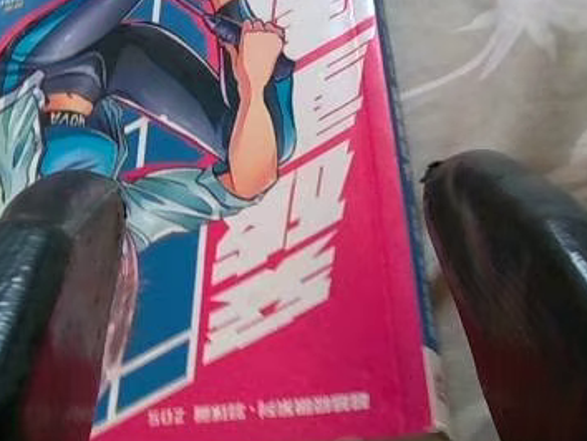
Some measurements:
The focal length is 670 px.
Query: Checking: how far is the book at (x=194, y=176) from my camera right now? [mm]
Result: 173
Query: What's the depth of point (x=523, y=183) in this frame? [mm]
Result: 84
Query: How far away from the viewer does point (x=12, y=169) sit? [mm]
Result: 192
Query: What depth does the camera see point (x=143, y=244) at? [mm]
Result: 166
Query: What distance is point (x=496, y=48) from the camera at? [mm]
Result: 173
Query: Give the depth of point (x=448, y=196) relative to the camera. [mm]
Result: 101
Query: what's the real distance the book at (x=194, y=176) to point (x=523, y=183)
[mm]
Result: 105
